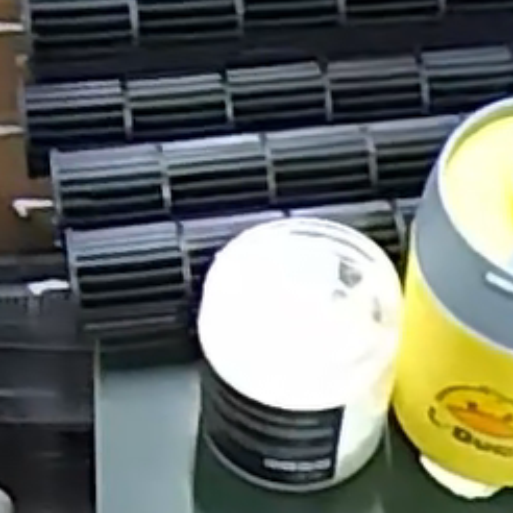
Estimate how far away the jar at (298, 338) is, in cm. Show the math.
Opposite edges: (298, 217), (298, 493)
Real span ≈ 10.5 cm
Apparent span = 493 − 217 = 276 px
Focal length ≈ 1290 px
Depth = focal length × real span ÷ apparent span = 1290 × 10.5 ÷ 276 = 49.1 cm
